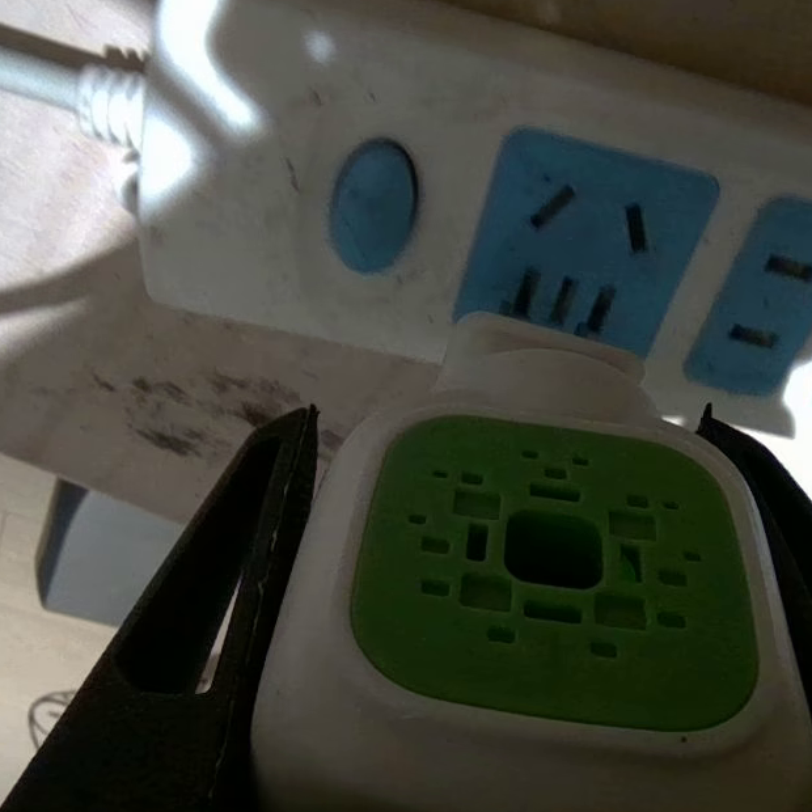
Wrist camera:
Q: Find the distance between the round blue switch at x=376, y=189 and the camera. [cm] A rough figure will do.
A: 13 cm, roughly.
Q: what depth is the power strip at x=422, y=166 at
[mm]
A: Close to 130 mm.
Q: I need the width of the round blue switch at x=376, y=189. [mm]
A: I'd put it at 13 mm.
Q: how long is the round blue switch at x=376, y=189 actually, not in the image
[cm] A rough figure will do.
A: My estimate is 2 cm.
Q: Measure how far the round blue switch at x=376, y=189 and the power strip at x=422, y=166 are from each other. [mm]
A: roughly 8 mm
